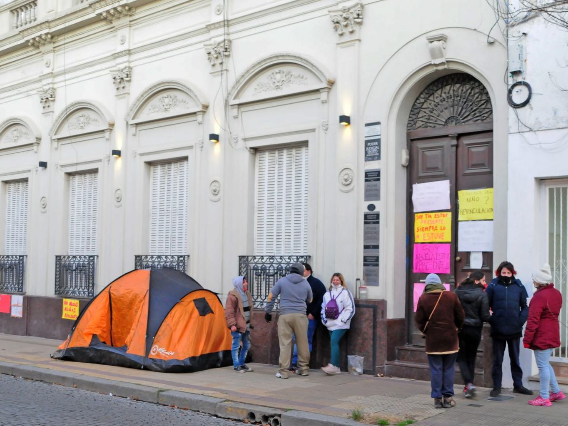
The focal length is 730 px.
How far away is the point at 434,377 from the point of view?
8.80 meters

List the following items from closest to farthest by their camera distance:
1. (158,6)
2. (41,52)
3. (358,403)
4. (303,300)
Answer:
(358,403), (303,300), (158,6), (41,52)

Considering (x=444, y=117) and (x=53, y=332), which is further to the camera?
(x=53, y=332)

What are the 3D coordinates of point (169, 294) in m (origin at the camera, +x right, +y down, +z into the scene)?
(-1.93, 1.37, 12.23)

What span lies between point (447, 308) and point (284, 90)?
19.0 feet

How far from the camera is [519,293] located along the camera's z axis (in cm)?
954

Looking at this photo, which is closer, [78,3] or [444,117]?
[444,117]

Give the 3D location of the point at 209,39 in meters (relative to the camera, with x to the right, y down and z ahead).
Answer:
(-1.49, -3.44, 14.44)

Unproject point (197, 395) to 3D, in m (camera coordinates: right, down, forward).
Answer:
(-1.14, 2.41, 9.57)

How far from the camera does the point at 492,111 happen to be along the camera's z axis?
35.5 feet

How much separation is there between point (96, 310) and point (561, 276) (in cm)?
761

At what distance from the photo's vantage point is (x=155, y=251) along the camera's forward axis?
15.5 metres

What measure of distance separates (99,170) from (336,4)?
7.04m

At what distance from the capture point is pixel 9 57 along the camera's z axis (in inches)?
748

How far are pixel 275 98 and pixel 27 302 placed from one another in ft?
28.3

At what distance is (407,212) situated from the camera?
39.3 feet

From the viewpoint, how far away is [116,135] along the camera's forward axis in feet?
53.1

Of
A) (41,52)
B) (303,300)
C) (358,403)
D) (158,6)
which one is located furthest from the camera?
(41,52)

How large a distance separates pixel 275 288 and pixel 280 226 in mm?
2215

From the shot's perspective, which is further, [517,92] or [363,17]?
[363,17]

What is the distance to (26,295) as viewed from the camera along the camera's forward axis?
17.9 meters

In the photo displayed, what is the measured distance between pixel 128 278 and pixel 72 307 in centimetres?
425

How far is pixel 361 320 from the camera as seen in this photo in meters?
11.6
